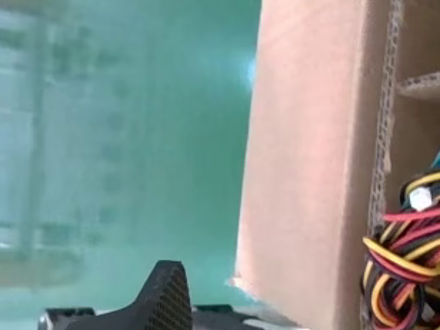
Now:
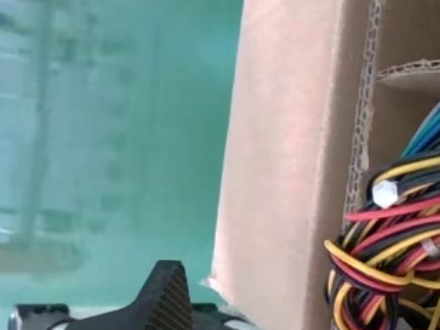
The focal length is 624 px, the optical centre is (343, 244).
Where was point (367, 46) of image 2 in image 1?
[387, 62]
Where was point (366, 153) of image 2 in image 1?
[388, 157]
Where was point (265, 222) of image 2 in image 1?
[292, 221]
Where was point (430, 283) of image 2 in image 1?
out of view
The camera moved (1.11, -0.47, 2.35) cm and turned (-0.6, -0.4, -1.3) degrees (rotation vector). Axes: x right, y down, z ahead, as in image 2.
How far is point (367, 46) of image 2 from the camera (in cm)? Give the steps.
Same point in image 1: (387, 62)
Lens distortion: small
Without the rotation = (387, 62) rotated by (0.6, 0.4, 1.3) degrees = (396, 56)
Disparity in x = 396 - 367 = 29 px
Pixels from centre = 396 - 343 = 53 px
Depth = (focal length * move right - pixels from centre * move ahead) / disparity = (624 * 1.11 - 53 * 2.35) / 29 = (692.64 - 124.55) / 29 = 568.09 / 29 = 19.6 cm
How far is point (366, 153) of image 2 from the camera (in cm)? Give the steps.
Same point in image 1: (388, 157)
Lens distortion: small
Without the rotation = (388, 157) rotated by (0.6, 0.4, 1.3) degrees = (394, 151)
Disparity in x = 394 - 366 = 28 px
Pixels from centre = 394 - 343 = 51 px
Depth = (focal length * move right - pixels from centre * move ahead) / disparity = (624 * 1.11 - 51 * 2.35) / 28 = (692.64 - 119.85) / 28 = 572.79 / 28 = 20.5 cm
